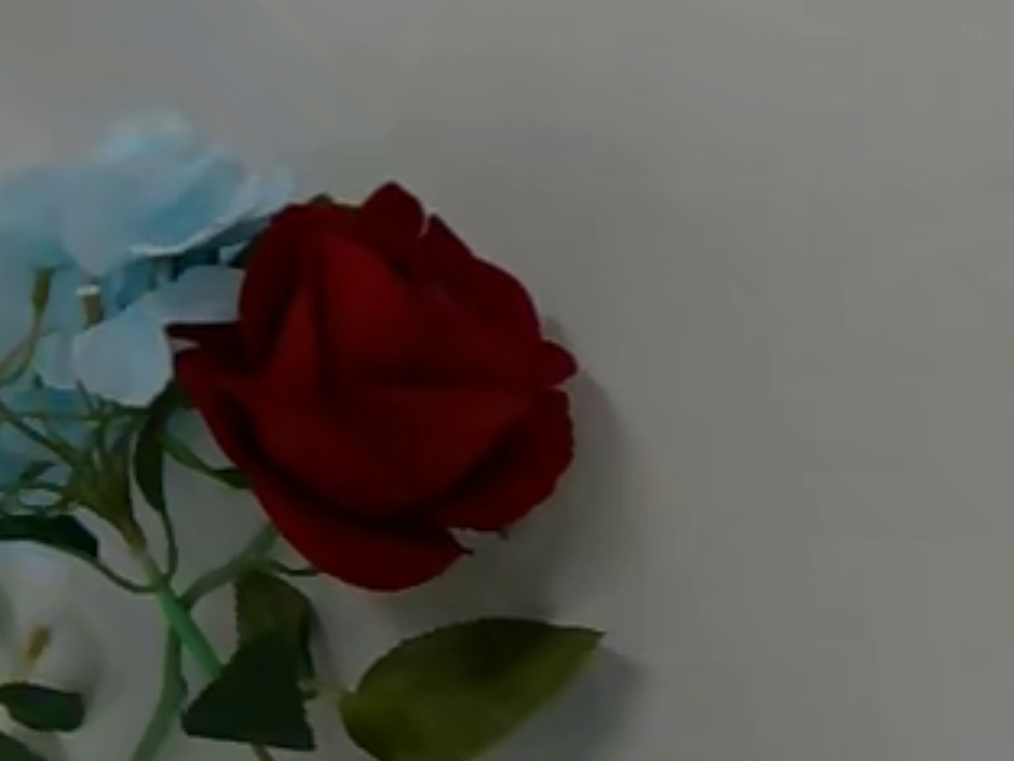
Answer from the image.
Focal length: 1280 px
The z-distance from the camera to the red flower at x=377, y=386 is 27.1 cm.
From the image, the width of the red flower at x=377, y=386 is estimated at 7.6 cm.
